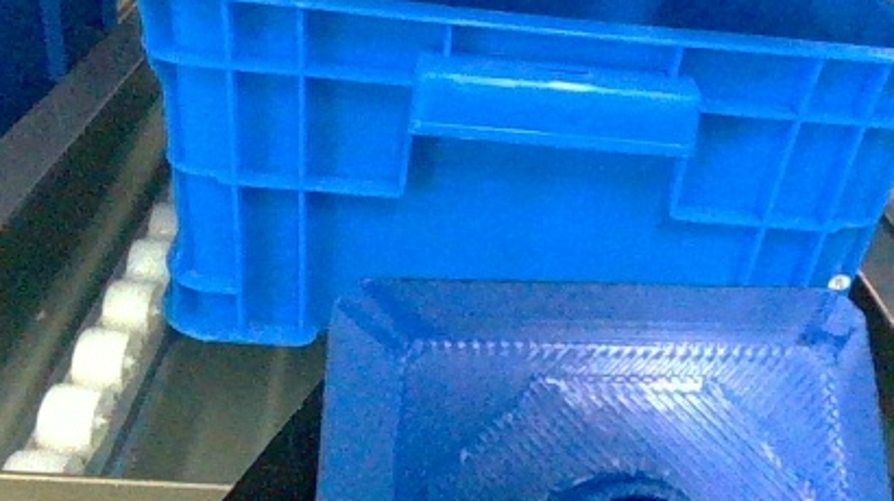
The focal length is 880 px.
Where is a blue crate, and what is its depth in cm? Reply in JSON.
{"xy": [587, 482], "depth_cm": 6.2}
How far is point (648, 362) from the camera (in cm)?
6.6
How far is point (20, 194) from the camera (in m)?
0.443
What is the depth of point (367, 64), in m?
0.317
